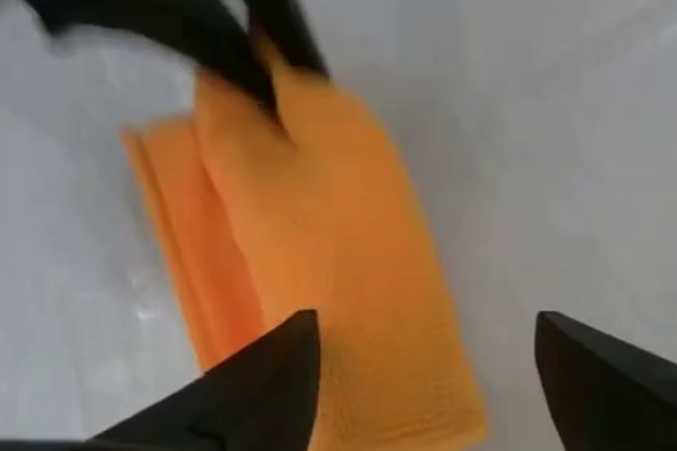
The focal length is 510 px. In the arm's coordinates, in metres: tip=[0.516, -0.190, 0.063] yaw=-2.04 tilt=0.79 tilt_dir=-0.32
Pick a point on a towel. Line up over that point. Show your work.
Towel: at (283, 208)
Going straight down, the gripper lands at: (444, 375)
Error right in the picture ≈ -0.045 m
Error up in the picture ≈ 0.048 m
Picture right, in the arm's axes = (cos(yaw), sin(yaw)) = (cos(-2.04), sin(-2.04)) = (-0.452, -0.892)
Picture up, in the arm's axes = (-sin(yaw), cos(yaw)) = (0.892, -0.452)
Move = error right · picture right + error up · picture up = -0.045 · (-0.452, -0.892) + 0.048 · (0.892, -0.452) = (0.063, 0.018) m
New position = tip + move = (0.516, -0.190) + (0.063, 0.018) = (0.579, -0.172) m
Length of the move = √(0.063² + 0.018²) = 0.066 m
Lined up before the move (within 0.02 m)? 0.066 ≥ 0.02, so no
